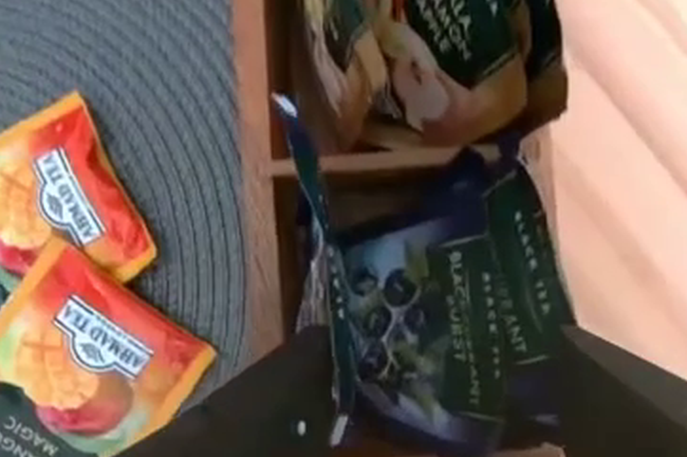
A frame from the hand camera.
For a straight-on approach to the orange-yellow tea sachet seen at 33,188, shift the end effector 5.0 inches left and 0.2 inches up.
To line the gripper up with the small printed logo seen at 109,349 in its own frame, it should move 3.9 inches left and 1.7 inches down.
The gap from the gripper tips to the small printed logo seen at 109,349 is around 5.2 inches.
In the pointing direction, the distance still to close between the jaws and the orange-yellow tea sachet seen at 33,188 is 3.8 inches.
